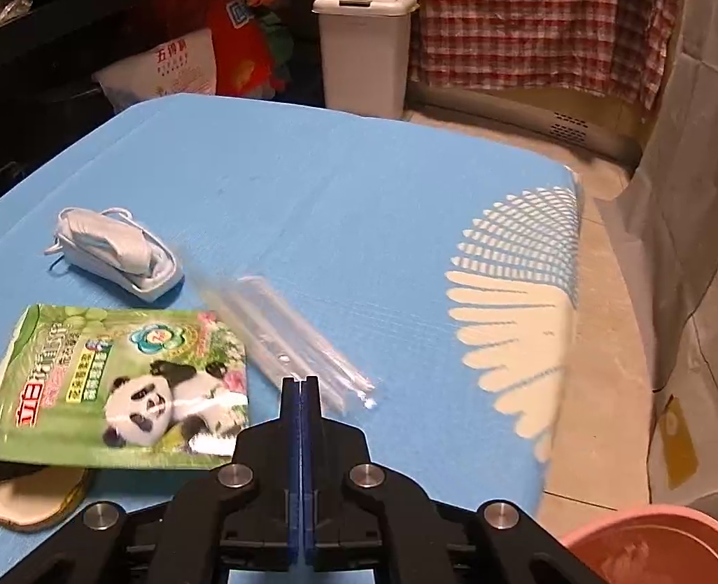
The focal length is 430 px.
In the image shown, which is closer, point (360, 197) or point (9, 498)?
point (9, 498)

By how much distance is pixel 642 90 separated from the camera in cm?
76.2

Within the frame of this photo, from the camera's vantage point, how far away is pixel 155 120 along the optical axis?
0.381m

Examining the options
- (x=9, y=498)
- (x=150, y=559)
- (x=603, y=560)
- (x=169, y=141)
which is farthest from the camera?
(x=169, y=141)

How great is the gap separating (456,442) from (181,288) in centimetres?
16.7

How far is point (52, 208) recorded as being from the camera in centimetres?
27.9

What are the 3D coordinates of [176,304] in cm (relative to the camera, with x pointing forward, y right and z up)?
(22.1, -10.0, -0.7)

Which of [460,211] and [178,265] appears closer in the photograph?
[178,265]

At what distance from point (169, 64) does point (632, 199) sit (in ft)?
3.087

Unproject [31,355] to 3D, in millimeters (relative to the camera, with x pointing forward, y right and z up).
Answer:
(154, -148, -30)

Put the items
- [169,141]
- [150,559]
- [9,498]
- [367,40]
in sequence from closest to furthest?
[150,559]
[9,498]
[169,141]
[367,40]

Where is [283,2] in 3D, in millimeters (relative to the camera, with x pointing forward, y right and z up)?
(866, -161, 709)

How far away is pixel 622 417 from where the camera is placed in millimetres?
515

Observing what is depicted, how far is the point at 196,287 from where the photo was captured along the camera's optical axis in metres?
0.229

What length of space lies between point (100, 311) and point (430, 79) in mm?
1014

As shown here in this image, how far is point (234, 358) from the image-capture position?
0.576 ft

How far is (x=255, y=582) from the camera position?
13.0 cm

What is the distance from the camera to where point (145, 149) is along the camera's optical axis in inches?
13.29

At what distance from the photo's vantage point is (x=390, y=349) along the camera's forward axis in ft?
0.679

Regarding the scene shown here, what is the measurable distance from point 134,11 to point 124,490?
0.681 m

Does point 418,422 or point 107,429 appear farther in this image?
point 418,422

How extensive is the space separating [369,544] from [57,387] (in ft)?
0.491

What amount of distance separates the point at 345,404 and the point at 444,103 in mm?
1091
